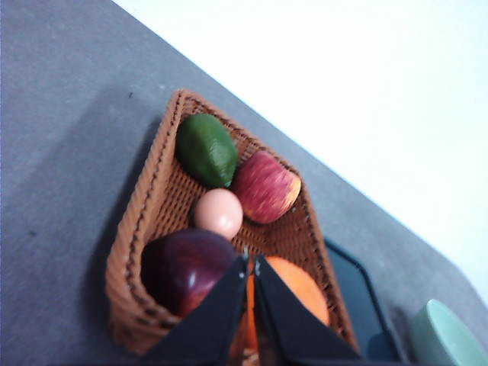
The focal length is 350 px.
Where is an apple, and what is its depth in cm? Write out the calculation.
Location: (267, 188)
Edges: (239, 170), (288, 209)
Size in pixels = √((288 − 239)² + (209 − 170)²) = 63 px
Actual size ≈ 6.8 cm
Distance = focal length × actual size ÷ size in pixels = 350 × 6.8 ÷ 63 = 37.8 cm
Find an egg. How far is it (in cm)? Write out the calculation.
Location: (217, 213)
Edges: (197, 202), (242, 220)
Size in pixels = √((242 − 197)² + (220 − 202)²) = 48 px
Actual size ≈ 4.3 cm
Distance = focal length × actual size ÷ size in pixels = 350 × 4.3 ÷ 48 = 31.4 cm
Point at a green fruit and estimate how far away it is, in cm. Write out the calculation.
Location: (206, 149)
Edges: (207, 114), (207, 185)
Size in pixels = 185 − 114 = 71 px
Actual size ≈ 7.5 cm
Distance = focal length × actual size ÷ size in pixels = 350 × 7.5 ÷ 71 = 37.0 cm
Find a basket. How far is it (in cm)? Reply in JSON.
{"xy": [160, 182], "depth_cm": 23.7}
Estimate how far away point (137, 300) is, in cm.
16.4
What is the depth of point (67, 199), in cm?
25.8
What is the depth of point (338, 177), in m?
0.844
